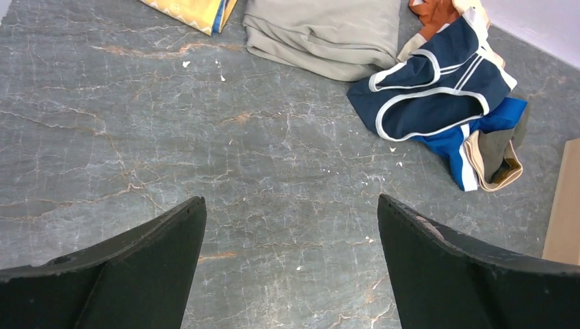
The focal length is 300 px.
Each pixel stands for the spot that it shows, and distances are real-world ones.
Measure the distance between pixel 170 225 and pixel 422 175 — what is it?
43.0 centimetres

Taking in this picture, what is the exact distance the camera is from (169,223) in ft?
0.350

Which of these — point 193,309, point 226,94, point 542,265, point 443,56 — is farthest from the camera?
point 443,56

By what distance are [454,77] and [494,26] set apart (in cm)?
31.7

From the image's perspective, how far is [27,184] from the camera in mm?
284

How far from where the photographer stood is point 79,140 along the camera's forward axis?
0.308 meters

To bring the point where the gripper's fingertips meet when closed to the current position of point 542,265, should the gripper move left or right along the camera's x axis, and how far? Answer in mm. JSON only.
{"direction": "right", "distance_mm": 58}

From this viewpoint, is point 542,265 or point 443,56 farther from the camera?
point 443,56

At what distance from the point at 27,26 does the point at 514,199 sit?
74.2cm

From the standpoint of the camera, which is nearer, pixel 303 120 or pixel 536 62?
pixel 303 120

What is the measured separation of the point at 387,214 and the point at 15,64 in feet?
1.291

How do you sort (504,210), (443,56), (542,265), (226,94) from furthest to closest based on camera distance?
(504,210) → (443,56) → (226,94) → (542,265)

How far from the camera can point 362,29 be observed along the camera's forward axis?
0.430m

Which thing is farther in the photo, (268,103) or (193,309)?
(268,103)

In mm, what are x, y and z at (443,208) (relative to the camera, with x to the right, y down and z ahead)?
(233, 68, 461)

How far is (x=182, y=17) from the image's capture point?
1.202 ft

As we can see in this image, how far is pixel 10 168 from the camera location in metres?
0.283

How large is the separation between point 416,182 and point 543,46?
1.744 ft

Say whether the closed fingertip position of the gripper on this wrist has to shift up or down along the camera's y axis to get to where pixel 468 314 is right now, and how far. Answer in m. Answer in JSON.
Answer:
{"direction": "down", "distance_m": 0.018}

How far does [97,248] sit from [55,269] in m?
0.023

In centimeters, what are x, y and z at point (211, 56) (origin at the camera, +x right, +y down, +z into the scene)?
(-10.8, -14.1, 38.2)

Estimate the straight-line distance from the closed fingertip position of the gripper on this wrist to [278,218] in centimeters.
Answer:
22.1

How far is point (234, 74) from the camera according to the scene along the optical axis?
38.7 centimetres

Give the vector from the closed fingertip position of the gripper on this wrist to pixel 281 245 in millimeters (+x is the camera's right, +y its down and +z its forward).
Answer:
(-14, 79, 209)

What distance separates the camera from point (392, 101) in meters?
0.451

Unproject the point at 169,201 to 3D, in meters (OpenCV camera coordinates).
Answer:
(-0.139, 0.039, 0.326)

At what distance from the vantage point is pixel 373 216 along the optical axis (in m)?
0.412
